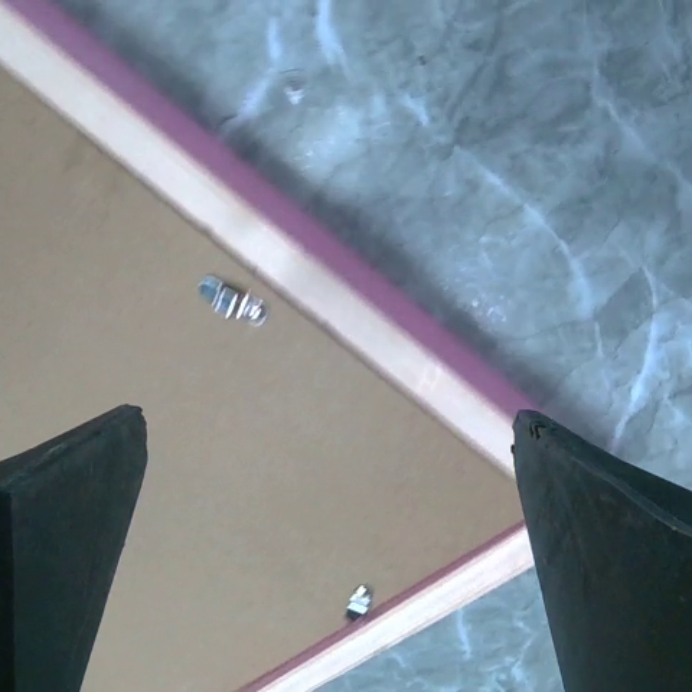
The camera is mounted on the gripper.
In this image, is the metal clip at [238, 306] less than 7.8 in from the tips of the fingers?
yep
